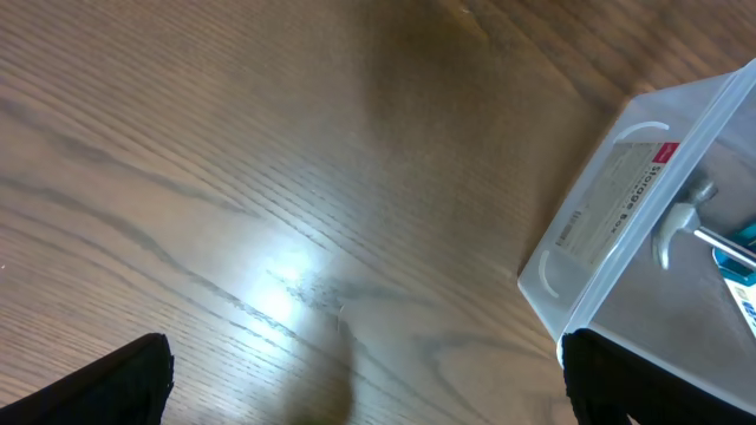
Q1. Is the hammer near column 680, row 218 less than 10 cm from the gripper's fingertips? Reply YES or NO.
A1. NO.

Q2. Please estimate how far the container near column 594, row 282 lies ahead of the gripper tips along its pointing axis. Measure in cm. Round it.
A2. 9 cm.

Q3. sideways move needed to align with the container near column 594, row 282 (cm)? Round it.
A3. Right by 11 cm.

